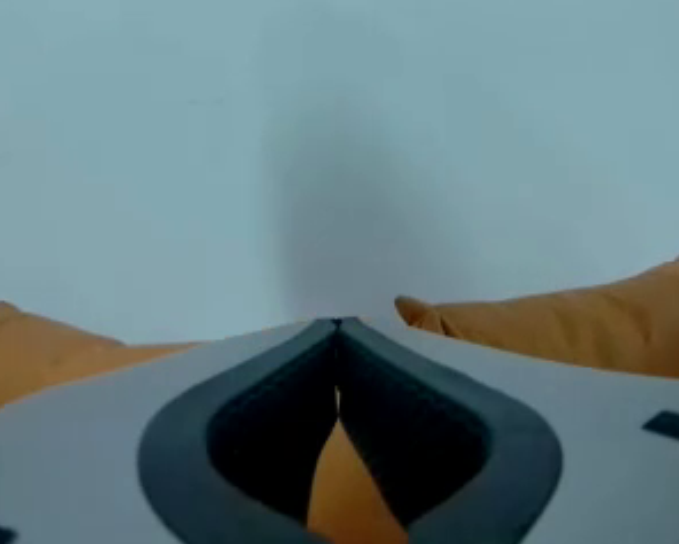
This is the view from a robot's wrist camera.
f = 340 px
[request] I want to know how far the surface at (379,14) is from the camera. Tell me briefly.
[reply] Roughly 16.7 inches.
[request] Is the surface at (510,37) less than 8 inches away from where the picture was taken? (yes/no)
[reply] no
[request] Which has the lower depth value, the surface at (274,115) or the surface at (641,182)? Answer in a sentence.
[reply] That would be the surface at (274,115).
